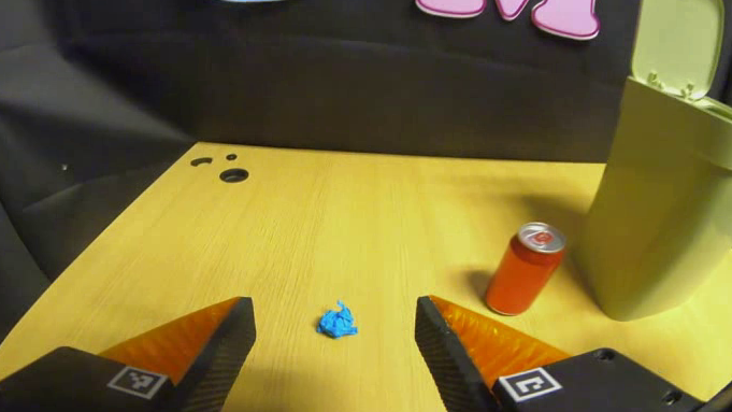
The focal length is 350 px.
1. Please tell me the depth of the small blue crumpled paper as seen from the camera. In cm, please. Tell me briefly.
Roughly 33.4 cm.
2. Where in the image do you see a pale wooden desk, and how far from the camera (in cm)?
[332, 216], 50.7 cm
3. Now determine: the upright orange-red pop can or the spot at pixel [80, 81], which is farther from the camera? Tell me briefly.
The spot at pixel [80, 81].
